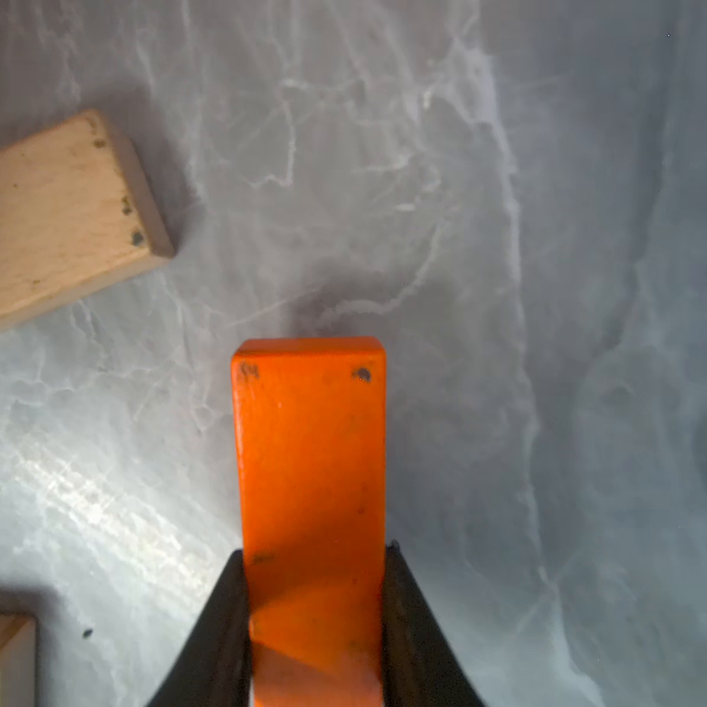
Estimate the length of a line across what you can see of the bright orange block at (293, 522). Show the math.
True size ≈ 2.9 cm
Opposite edges: (242, 522), (383, 522)
Size in the image = 383 - 242 = 141 px
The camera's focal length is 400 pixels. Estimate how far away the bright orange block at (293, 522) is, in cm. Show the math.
Distance = focal length · true size / size in the image = 400 · 2.9 / 141 = 8.2 cm
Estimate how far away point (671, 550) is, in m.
0.11
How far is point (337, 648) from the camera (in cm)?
8.6
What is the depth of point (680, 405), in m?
0.10
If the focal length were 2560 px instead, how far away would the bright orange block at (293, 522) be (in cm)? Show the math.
Distance = focal length · true size / size in the image = 2560 · 2.9 / 141 = 52.7 cm
